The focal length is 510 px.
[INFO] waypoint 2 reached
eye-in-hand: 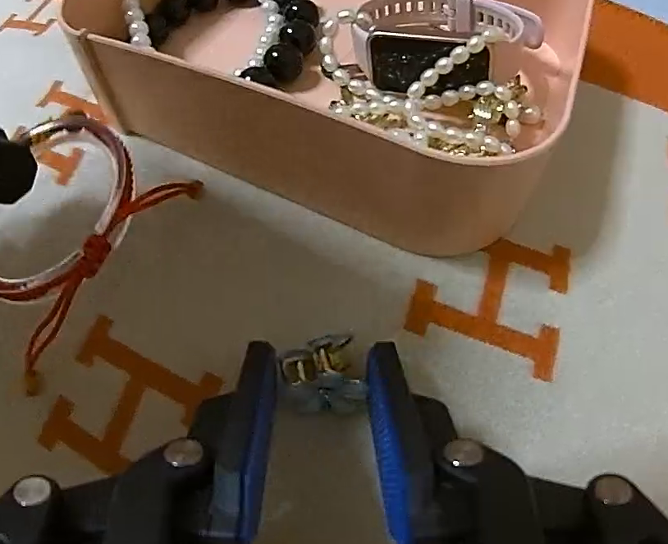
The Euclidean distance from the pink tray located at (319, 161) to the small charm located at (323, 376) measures 6 cm.
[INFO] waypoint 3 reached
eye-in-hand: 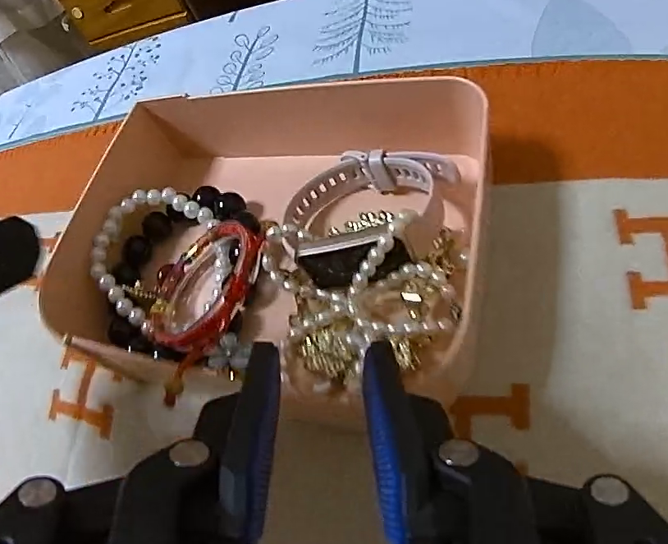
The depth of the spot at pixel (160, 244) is 24 cm.
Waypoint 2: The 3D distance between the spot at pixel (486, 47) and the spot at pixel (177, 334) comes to 13 cm.
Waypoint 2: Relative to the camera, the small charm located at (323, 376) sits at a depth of 12 cm.
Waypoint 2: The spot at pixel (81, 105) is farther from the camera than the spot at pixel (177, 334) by 4 cm.
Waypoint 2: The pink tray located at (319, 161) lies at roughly 13 cm from the camera.
